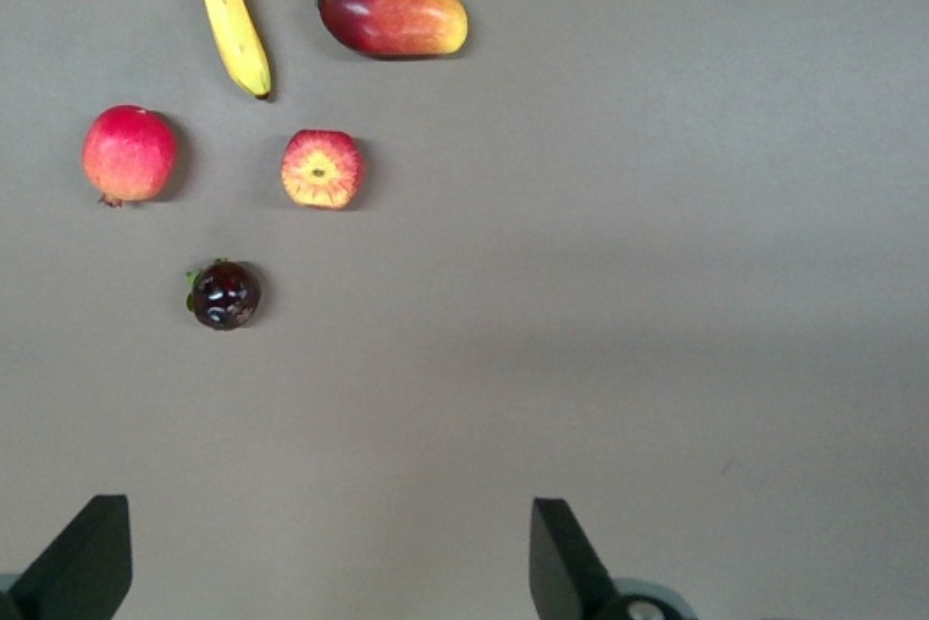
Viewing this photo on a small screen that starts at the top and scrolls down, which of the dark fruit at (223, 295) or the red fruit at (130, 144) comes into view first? The red fruit
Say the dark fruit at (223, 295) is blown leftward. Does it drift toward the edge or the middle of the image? The edge
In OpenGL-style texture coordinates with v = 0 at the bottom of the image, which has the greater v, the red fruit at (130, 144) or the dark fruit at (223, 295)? The red fruit
